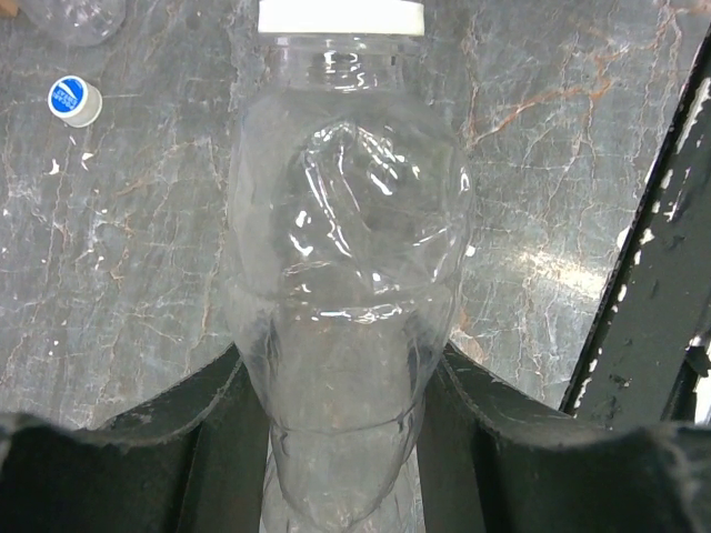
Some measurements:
the surface at <254, 354> vs the surface at <268, 185> farther ... The surface at <254, 354>
extra depth of the surface at <54, 251> over the surface at <668, 404> ... 7.2 cm
depth of the surface at <341, 359> ... 8.3 cm
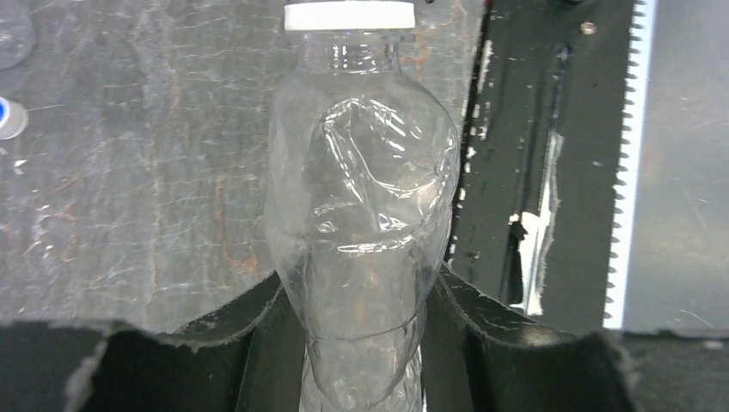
depth of the surface at <625, 269> ... 26.5 cm
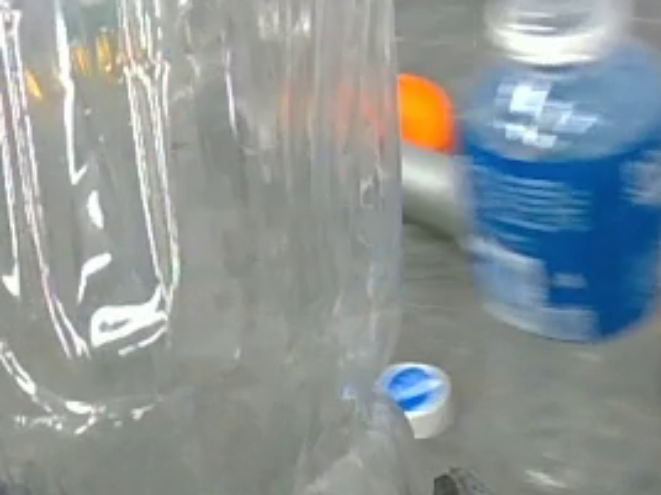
depth of the surface at <403, 272> ... 51.7 cm
